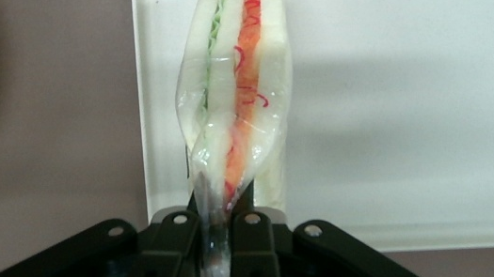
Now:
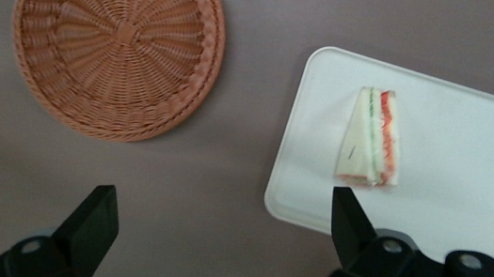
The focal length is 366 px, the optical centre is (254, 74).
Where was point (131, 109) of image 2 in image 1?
out of view
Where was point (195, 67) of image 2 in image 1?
out of view
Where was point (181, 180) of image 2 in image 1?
[7, 250]
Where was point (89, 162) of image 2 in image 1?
out of view
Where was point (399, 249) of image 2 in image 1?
on the gripper
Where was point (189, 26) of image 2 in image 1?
out of view
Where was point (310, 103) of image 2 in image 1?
[171, 50]
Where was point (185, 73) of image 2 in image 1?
out of view
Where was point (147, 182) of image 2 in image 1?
out of view
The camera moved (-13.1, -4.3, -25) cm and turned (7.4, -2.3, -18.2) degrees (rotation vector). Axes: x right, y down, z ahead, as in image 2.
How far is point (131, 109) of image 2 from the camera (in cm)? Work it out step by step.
In image 1: out of view, so can't triangulate
Depth ≈ 53.1 cm
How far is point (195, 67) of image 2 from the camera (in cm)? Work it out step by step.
In image 1: out of view, so can't triangulate
Depth ≈ 51.9 cm
